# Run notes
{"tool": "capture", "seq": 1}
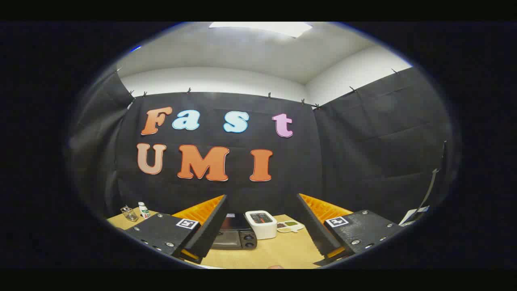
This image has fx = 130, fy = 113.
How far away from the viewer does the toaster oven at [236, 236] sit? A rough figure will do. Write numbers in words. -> Thirty-nine centimetres
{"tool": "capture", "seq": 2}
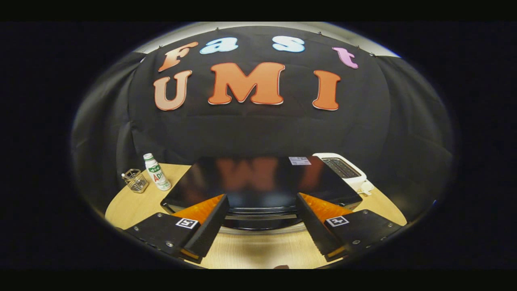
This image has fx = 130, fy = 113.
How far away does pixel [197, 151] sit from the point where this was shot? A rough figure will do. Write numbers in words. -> Seventy-four centimetres
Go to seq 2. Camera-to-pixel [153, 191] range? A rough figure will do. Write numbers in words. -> Thirty-nine centimetres
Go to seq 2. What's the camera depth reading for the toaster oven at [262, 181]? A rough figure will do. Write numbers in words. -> Twenty-five centimetres
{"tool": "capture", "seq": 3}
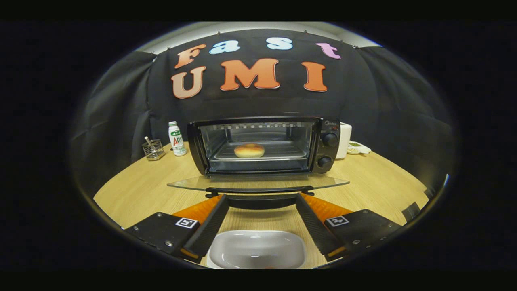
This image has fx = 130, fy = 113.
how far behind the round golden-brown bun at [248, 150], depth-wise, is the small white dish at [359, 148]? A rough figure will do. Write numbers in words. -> Twenty centimetres
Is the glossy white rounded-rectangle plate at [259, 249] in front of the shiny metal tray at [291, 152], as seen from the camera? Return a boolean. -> True
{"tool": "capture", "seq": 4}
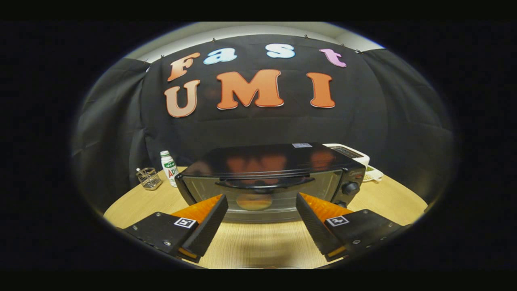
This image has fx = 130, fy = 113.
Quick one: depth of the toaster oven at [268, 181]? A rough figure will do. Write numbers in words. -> Twenty centimetres
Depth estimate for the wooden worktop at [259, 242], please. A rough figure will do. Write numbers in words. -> Twenty-three centimetres
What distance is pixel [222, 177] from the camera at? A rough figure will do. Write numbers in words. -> Twenty-one centimetres
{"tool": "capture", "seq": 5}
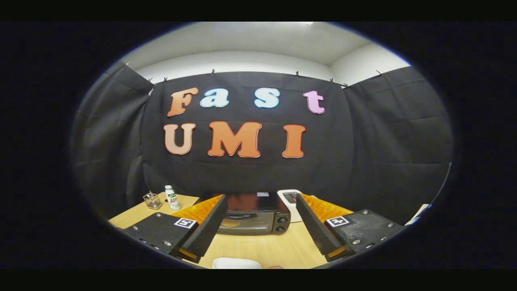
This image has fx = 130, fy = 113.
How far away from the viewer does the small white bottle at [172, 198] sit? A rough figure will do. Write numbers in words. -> Fifty-five centimetres
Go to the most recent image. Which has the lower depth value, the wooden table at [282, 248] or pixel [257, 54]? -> The wooden table at [282, 248]
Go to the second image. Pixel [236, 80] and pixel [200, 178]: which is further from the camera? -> Pixel [236, 80]
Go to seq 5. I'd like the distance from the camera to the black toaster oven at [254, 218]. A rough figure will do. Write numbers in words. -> Forty-two centimetres
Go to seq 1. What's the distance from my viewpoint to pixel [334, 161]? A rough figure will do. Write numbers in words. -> One hundred three centimetres
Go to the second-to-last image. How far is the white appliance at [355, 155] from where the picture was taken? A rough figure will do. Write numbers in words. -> Thirty-six centimetres
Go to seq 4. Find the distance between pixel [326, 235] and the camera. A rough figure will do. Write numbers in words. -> Six centimetres
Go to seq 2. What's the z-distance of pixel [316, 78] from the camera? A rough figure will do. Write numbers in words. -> Fifty-two centimetres
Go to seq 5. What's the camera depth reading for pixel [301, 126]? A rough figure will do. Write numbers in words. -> Ninety-two centimetres
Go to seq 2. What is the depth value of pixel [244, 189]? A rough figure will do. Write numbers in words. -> Twenty-two centimetres
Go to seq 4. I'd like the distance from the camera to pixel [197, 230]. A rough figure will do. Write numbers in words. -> Seven centimetres
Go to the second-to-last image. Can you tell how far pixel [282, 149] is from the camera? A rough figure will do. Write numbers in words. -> Thirty-six centimetres
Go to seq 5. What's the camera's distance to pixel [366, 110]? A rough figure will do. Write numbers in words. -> Eighty-one centimetres
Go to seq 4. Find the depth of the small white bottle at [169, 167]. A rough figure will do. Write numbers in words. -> Forty-four centimetres
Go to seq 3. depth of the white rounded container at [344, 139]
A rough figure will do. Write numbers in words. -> Forty-one centimetres
